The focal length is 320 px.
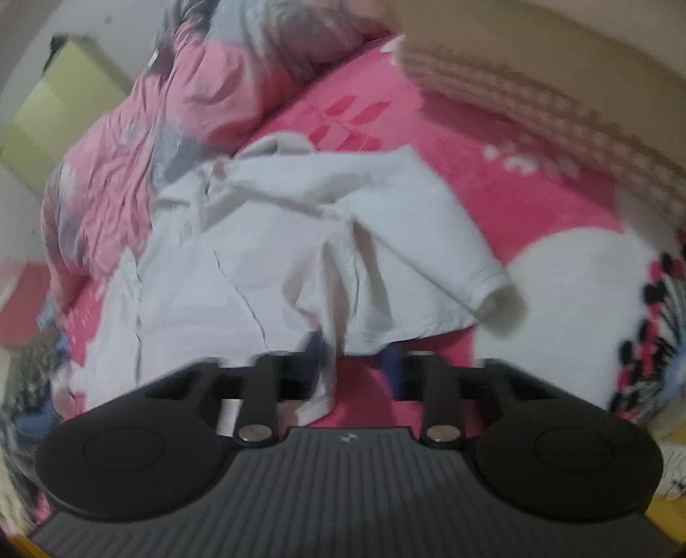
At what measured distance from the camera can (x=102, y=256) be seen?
0.73m

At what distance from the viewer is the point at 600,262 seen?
0.13 metres

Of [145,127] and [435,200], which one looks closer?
[435,200]

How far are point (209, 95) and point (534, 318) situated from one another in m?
0.62

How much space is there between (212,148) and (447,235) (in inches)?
20.57

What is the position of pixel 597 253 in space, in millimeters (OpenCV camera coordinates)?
(137, -5, 136)

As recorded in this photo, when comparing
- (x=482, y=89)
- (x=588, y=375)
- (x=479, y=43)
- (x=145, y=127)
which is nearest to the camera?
(x=588, y=375)

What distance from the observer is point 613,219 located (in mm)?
136

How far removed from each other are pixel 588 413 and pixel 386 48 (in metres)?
0.64

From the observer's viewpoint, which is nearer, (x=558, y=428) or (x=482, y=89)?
(x=558, y=428)

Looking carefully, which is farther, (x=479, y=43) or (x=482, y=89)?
(x=482, y=89)

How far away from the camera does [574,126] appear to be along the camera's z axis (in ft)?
0.48

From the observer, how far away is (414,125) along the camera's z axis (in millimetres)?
296

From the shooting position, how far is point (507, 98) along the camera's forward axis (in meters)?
0.19

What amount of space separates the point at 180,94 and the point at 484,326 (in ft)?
2.25

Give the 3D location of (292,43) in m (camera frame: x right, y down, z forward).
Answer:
(-0.103, -0.403, 0.480)

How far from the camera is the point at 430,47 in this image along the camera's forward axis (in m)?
0.23

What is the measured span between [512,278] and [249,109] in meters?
0.55

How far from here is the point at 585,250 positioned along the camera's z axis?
0.459ft

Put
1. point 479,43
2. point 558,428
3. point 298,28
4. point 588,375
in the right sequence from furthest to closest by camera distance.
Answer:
point 298,28 > point 479,43 > point 588,375 > point 558,428

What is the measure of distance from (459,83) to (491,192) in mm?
107

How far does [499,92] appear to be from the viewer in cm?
19.1

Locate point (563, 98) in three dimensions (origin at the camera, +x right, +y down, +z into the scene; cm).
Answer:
(13.6, -10.3, 14.7)
